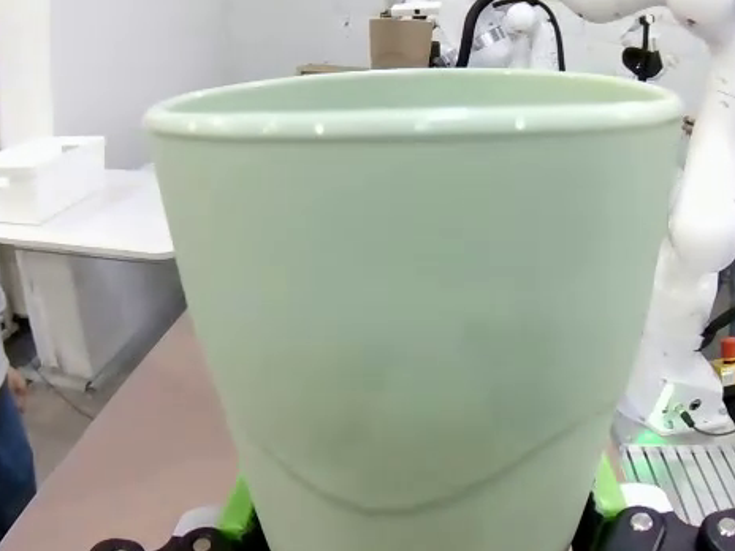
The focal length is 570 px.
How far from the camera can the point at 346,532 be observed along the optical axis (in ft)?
0.256

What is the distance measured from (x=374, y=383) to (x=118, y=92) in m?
2.414

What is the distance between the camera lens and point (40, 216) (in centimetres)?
120.5

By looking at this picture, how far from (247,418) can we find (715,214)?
75.8 cm

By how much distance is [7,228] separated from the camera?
1.175 metres

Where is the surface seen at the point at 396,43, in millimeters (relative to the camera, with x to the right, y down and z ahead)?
(37, -290, 680)

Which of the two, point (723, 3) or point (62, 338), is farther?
point (62, 338)

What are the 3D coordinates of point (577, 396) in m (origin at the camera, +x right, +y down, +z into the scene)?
(0.026, 0.015, 0.068)

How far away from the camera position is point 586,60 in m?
3.049

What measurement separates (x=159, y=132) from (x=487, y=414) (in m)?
0.049

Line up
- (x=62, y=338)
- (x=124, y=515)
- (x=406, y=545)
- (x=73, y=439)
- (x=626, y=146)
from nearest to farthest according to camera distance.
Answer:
(x=626, y=146)
(x=406, y=545)
(x=124, y=515)
(x=73, y=439)
(x=62, y=338)

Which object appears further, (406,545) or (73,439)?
(73,439)

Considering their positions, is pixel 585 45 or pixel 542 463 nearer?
pixel 542 463

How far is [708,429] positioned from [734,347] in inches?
6.90

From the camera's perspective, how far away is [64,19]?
1.654m

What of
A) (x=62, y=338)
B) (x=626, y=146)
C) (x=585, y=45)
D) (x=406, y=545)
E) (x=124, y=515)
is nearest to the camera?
(x=626, y=146)

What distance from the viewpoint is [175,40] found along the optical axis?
2559mm

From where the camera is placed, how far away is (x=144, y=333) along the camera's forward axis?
98.12 inches

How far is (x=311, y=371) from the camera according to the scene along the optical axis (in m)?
0.063

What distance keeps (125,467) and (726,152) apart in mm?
807

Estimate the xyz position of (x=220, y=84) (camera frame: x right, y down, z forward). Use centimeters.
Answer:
(-89.5, -116.7, 331.3)

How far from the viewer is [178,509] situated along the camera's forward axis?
1.631 ft
